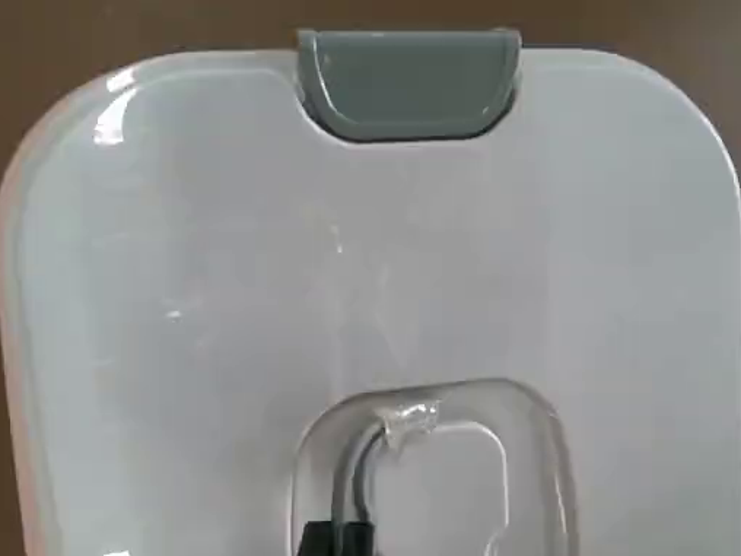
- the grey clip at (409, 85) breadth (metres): 0.030
